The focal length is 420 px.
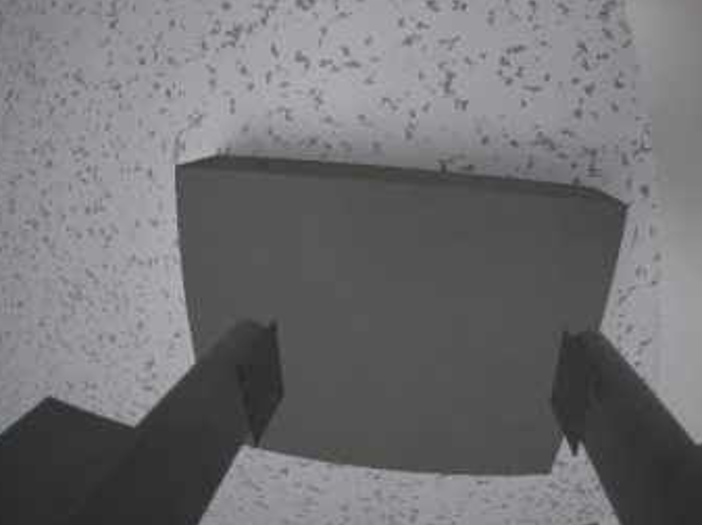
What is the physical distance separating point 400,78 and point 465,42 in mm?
36

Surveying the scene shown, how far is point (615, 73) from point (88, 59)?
1.024 feet

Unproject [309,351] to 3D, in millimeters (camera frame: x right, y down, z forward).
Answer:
(-20, 42, 198)

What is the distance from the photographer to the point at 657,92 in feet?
2.89

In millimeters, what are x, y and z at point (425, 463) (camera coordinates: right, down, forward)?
(38, 113, 213)

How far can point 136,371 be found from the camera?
29.2cm

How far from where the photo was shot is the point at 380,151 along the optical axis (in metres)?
0.20

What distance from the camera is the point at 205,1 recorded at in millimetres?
189

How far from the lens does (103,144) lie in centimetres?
23.1

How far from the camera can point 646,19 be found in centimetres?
81.1

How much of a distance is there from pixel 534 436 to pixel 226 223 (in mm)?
187

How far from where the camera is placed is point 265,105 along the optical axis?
20.3 cm

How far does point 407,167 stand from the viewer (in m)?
0.20

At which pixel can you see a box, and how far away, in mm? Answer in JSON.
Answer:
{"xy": [400, 303], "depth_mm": 180}
